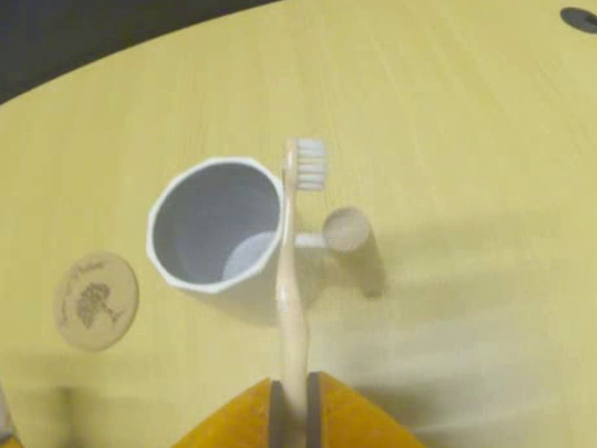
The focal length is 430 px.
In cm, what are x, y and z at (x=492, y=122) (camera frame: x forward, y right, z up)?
(34.1, 17.1, 10.3)

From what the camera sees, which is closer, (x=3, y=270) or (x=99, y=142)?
(x=3, y=270)

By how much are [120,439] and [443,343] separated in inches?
9.10

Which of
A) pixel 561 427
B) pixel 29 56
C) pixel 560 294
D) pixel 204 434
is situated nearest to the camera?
pixel 204 434

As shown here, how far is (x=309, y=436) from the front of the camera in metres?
0.103

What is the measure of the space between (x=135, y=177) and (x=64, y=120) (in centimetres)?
18.0

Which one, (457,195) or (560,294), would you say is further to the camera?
(457,195)

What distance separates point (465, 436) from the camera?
210 millimetres

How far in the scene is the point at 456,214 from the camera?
0.298 m

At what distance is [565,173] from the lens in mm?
303

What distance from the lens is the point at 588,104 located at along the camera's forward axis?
13.01 inches

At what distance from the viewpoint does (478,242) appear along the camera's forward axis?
0.281 metres

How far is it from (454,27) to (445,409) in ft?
1.431

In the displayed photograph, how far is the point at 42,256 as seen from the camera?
0.341m

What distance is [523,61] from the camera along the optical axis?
0.373 metres

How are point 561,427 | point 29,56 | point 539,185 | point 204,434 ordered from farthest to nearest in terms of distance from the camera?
point 29,56
point 539,185
point 561,427
point 204,434

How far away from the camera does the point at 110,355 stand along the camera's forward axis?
0.280 metres

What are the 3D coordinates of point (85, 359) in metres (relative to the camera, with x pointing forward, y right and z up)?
(0.281, -0.162, -0.115)

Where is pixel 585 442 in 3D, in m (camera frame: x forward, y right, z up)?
(0.187, 0.182, -0.149)

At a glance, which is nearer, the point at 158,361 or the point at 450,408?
the point at 450,408

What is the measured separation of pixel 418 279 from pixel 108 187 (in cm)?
28.6

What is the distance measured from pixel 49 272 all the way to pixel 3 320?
0.073m

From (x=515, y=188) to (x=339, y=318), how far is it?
7.01 inches
